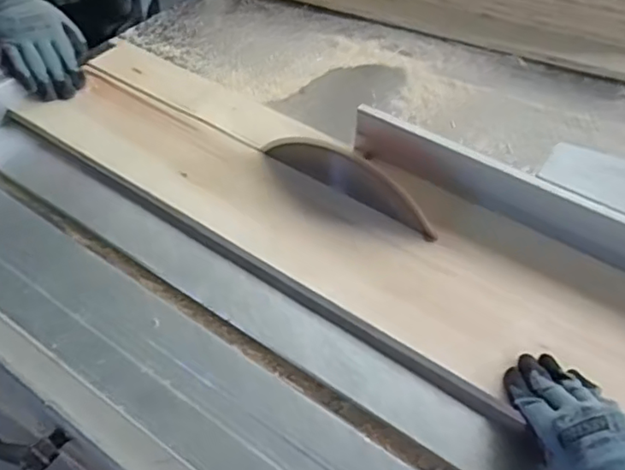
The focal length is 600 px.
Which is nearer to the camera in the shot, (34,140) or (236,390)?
(236,390)

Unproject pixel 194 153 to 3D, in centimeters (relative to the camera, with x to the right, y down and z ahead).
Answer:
(-14.1, -9.8, 71.2)

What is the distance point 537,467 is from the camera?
0.519 m

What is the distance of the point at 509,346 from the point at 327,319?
6.77 inches

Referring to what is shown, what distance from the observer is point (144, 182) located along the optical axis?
2.285 feet

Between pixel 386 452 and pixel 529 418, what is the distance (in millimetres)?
122

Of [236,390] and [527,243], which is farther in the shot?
[527,243]

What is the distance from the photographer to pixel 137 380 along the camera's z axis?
556 millimetres

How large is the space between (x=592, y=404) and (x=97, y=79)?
27.58 inches

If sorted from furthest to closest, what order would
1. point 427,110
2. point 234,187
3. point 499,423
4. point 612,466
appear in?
point 427,110 > point 234,187 > point 499,423 > point 612,466

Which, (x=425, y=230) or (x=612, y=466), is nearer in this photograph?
(x=612, y=466)

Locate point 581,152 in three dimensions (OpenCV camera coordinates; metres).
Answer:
(0.312, -0.095, 0.687)

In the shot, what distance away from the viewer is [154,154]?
71.9 centimetres

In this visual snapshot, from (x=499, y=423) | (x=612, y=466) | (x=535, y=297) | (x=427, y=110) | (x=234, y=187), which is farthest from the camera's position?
(x=427, y=110)

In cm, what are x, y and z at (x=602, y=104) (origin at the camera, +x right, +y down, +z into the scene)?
(41.1, -18.4, 83.5)

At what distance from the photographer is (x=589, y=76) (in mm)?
865

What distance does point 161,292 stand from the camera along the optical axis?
626 millimetres

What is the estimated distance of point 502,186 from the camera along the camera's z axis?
0.649m

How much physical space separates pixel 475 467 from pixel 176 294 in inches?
12.86

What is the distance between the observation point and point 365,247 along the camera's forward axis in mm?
646

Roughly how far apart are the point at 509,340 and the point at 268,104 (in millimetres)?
443

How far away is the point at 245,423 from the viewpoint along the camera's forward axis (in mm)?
533

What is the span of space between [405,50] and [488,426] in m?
0.587
